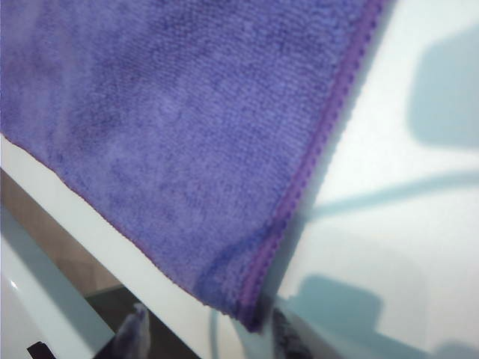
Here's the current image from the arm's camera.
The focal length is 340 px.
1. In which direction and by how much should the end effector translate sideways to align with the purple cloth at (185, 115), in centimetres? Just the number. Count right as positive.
-1.4
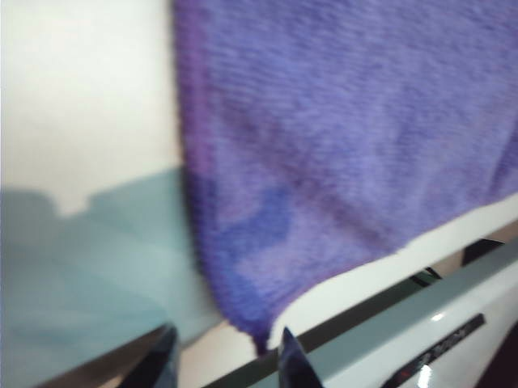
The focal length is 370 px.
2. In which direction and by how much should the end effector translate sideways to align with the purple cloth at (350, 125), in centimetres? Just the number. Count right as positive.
3.2
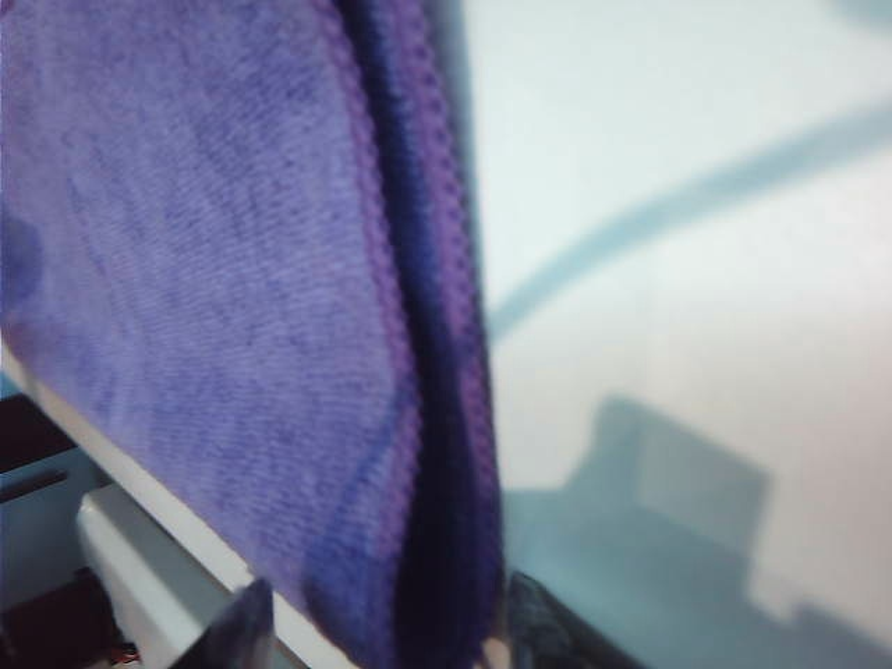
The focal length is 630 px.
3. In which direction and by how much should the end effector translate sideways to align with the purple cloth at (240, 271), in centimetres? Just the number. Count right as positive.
-3.6
